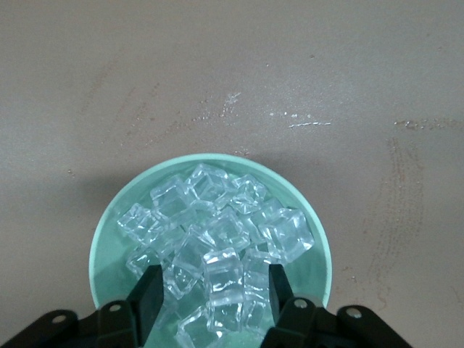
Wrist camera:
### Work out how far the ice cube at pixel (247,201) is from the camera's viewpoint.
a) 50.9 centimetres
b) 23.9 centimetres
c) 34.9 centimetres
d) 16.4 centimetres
d

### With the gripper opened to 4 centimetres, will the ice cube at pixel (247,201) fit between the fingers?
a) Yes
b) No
a

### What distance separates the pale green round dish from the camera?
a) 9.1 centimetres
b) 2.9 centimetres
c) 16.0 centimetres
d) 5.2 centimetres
c

